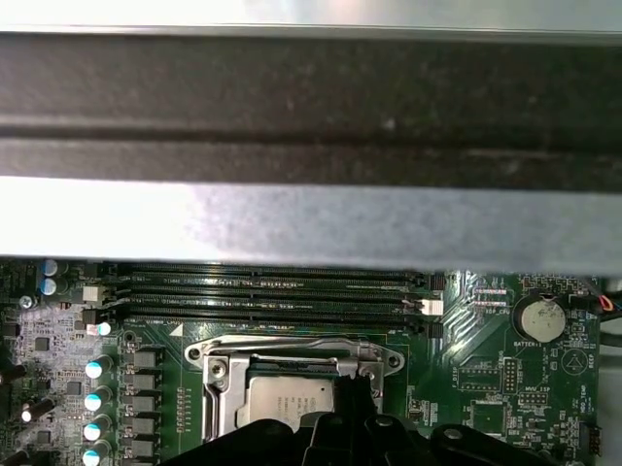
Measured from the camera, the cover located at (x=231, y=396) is 176 mm away.
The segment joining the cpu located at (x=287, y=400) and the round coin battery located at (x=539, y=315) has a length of 121 mm.
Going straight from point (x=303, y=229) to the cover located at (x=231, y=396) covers 165 mm.
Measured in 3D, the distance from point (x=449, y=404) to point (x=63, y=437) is 186 mm.
